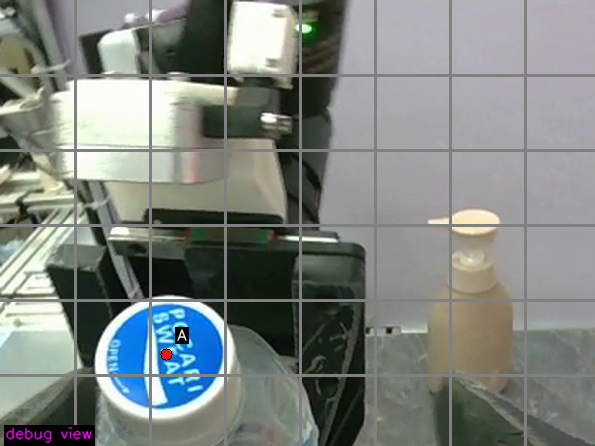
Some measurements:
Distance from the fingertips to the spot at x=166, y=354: 2.6 cm.
